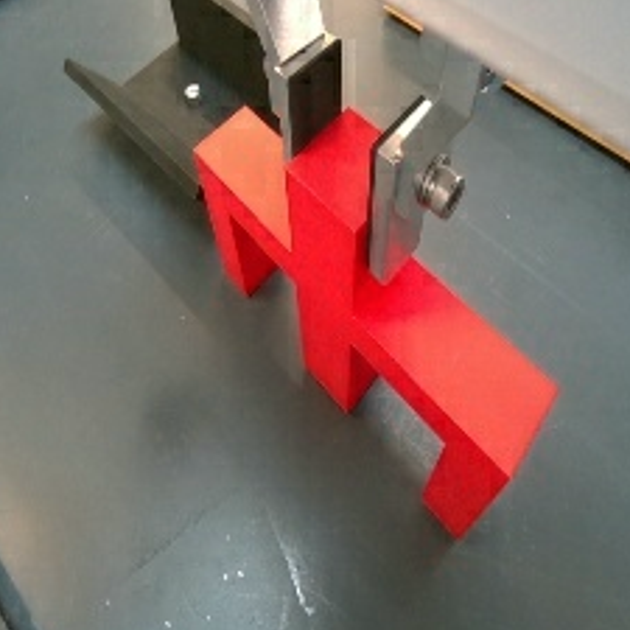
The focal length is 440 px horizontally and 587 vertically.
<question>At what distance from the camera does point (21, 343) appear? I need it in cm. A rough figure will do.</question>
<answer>23</answer>
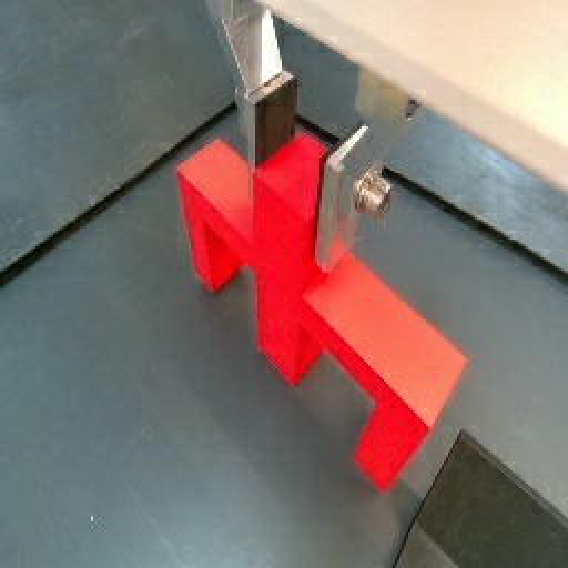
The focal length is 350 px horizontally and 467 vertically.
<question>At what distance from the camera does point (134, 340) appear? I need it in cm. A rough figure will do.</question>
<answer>22</answer>
